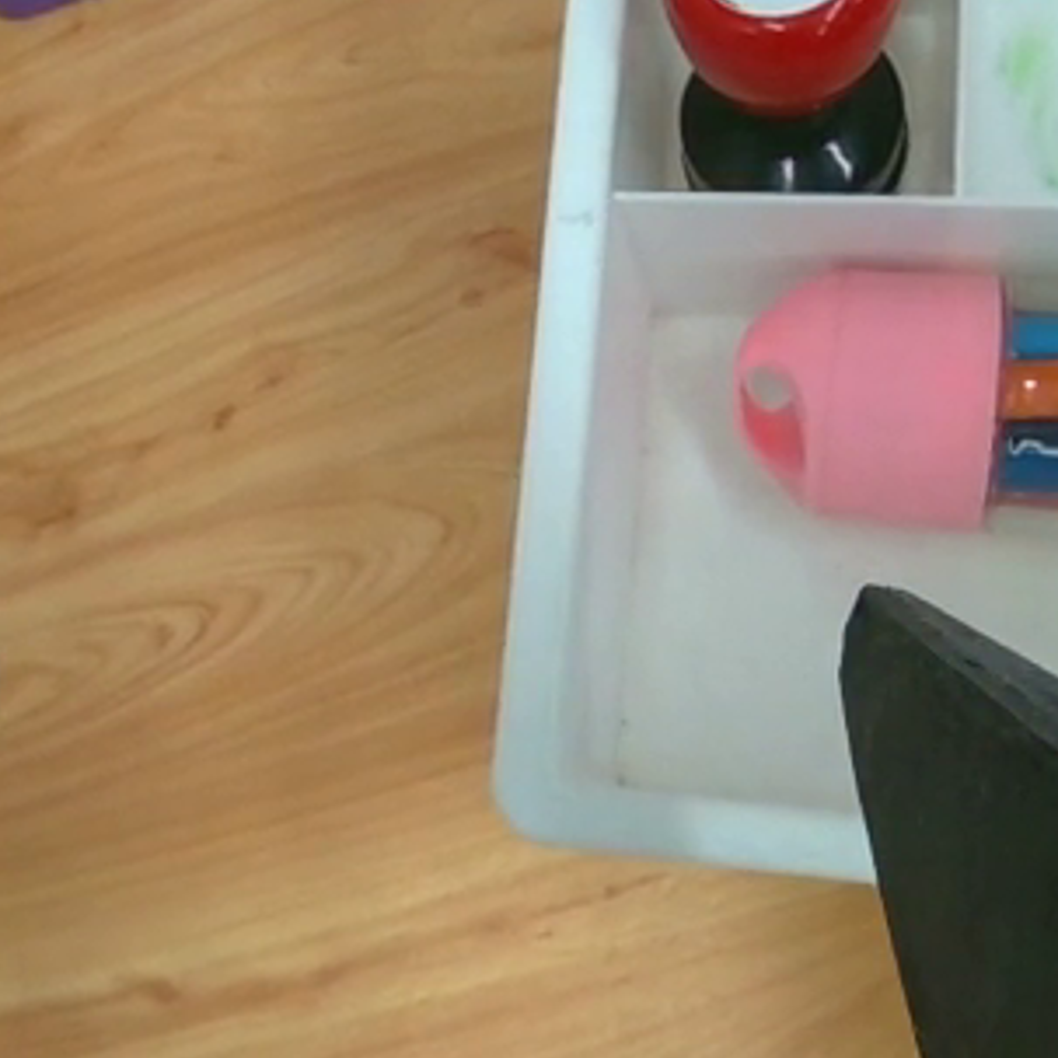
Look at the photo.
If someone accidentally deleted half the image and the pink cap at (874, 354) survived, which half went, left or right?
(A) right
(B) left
B
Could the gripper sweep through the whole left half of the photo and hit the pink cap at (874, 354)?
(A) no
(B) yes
A
